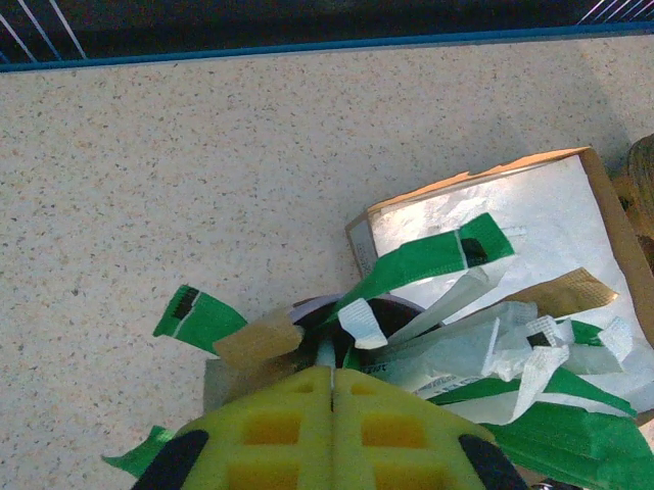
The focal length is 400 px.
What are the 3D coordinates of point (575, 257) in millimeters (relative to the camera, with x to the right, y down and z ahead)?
(208, 11, 330)

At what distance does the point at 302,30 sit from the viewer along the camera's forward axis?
353 millimetres

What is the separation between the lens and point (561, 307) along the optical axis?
0.12 metres

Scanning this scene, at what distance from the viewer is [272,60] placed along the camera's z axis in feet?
1.13

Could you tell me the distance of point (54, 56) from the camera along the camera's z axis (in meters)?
0.32

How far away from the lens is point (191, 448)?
2.31 inches

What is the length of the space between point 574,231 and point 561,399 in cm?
26.9

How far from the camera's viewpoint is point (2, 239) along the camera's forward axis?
0.912 feet

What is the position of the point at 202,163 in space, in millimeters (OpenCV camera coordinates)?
(-99, -64, 316)

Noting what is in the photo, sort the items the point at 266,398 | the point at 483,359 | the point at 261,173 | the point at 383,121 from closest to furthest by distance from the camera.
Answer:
the point at 266,398
the point at 483,359
the point at 261,173
the point at 383,121

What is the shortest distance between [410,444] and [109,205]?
294 mm

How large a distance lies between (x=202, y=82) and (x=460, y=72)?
0.24 m

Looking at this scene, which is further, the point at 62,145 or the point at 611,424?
the point at 62,145

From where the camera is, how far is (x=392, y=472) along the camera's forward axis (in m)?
0.06

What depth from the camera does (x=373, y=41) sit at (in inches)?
15.03

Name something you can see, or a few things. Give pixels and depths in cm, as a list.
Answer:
- blue edge strip (306,46): 36.4 cm

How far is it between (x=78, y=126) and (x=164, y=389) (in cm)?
20.9

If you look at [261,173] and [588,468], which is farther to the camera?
[261,173]
